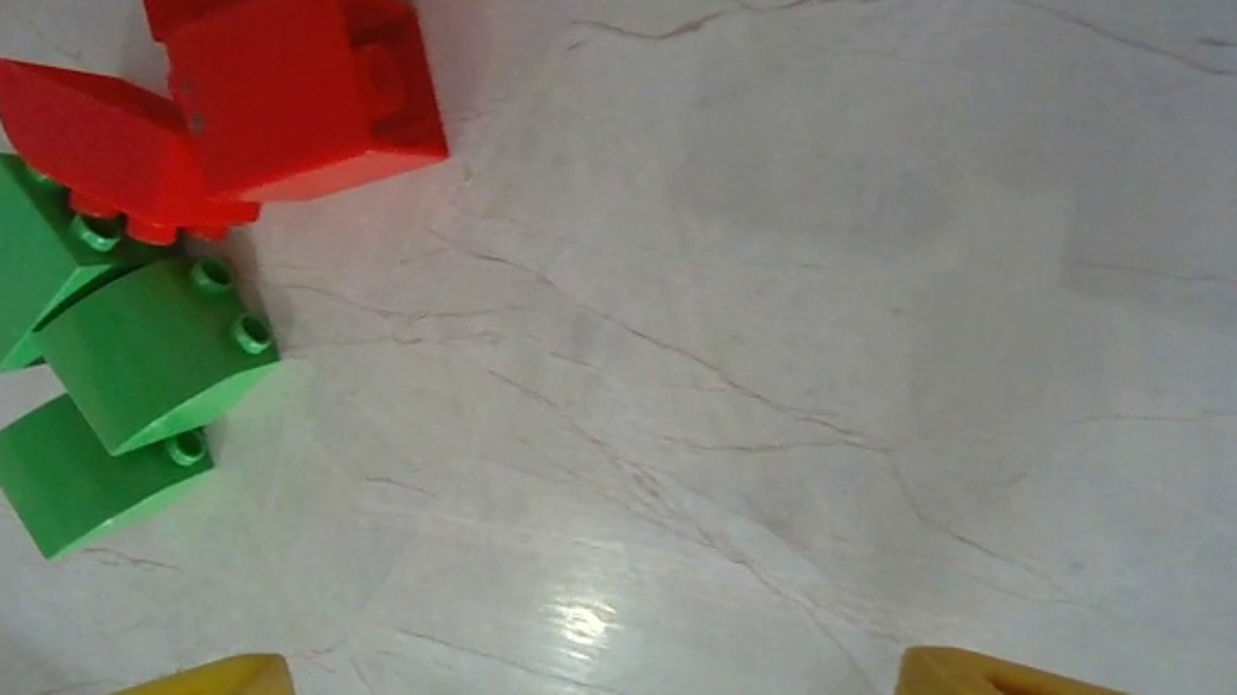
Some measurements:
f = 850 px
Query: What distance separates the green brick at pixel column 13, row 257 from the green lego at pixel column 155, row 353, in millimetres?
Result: 36 mm.
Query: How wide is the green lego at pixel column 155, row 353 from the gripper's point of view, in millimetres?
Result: 41 mm.
